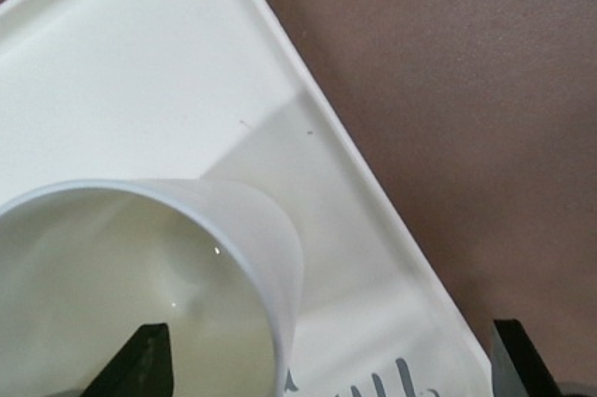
How much should the claw move across and up or down to aim at the tray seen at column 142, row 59, in mm? Don't use digits.
Answer: Sixty-eight millimetres left and eighty-one millimetres up.
Where's the cup relative to the claw, left or right?
Answer: Left.
In the tool frame, where vertically is the cup compared with the gripper's line of pointing, in mm? Don't use digits.
Answer: Twenty-three millimetres up.
remaining TCP advance to the tray, in mm? Don't use digits.
Answer: Thirty-nine millimetres.
